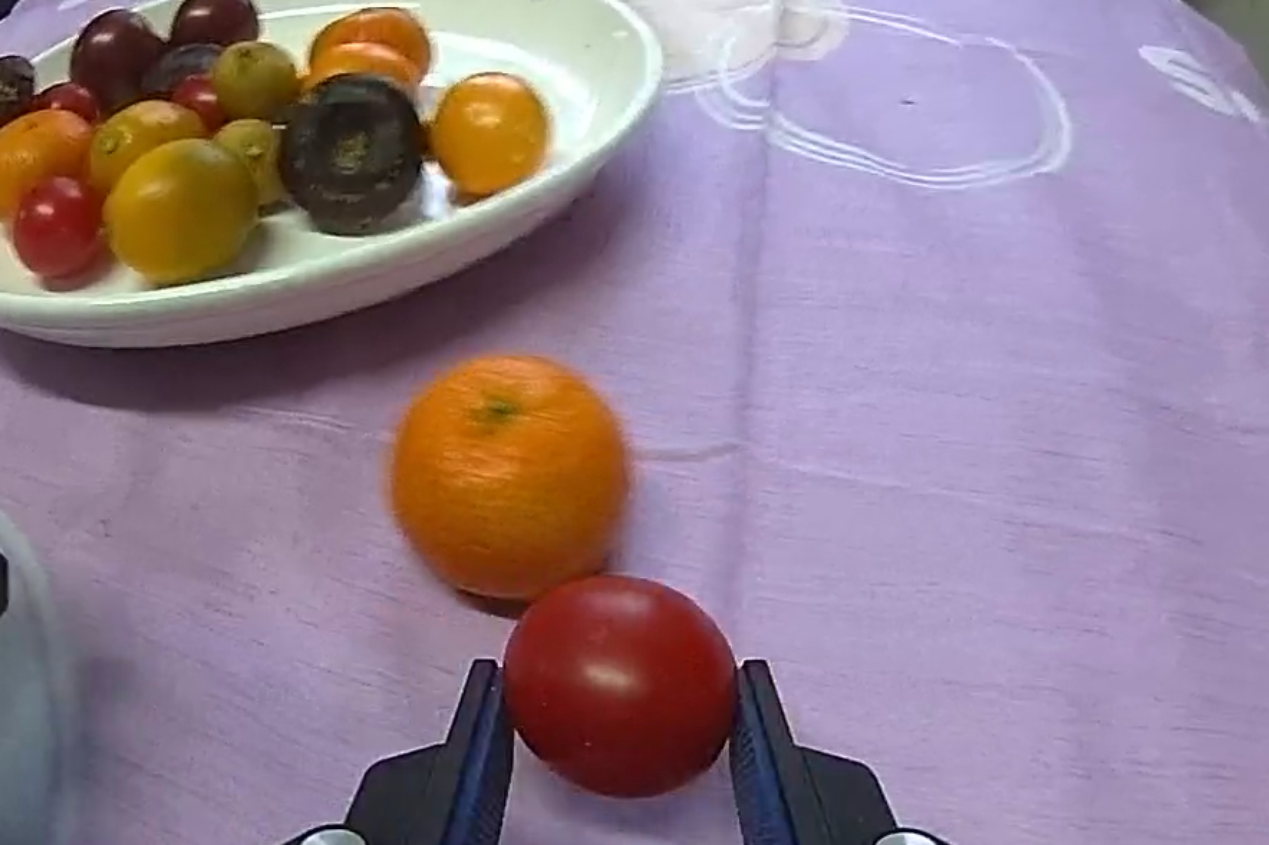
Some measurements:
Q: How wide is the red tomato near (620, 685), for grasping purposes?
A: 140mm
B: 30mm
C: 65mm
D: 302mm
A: B
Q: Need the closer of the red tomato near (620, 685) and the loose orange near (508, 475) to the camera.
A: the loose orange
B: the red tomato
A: B
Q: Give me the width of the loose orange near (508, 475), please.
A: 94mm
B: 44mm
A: B
